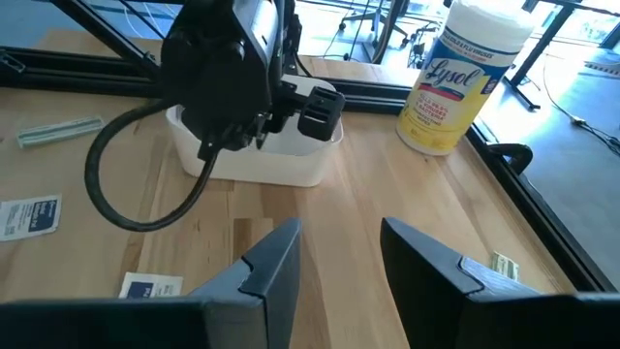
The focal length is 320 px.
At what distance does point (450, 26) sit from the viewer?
15.79 inches

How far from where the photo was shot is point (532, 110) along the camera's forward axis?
2.868 metres

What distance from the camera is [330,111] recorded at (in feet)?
0.937

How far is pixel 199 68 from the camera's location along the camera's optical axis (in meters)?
0.190

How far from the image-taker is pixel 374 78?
64.5 centimetres

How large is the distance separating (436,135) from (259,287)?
18.56 inches

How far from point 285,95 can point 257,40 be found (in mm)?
112

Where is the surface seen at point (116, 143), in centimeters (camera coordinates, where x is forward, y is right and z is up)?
(39.4, -25.4, 4.0)

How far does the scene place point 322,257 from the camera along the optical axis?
344 mm

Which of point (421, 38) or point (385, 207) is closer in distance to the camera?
point (385, 207)

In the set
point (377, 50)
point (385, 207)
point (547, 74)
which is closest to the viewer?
point (385, 207)

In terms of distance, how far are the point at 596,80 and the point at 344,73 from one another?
4.647 metres

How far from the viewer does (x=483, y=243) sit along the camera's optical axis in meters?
0.405

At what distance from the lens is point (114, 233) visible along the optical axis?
12.41 inches

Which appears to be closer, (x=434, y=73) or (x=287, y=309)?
(x=287, y=309)

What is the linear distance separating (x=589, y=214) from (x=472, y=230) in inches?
86.26

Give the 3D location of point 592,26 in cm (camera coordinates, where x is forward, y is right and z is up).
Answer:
(362.8, 321.9, 174.3)
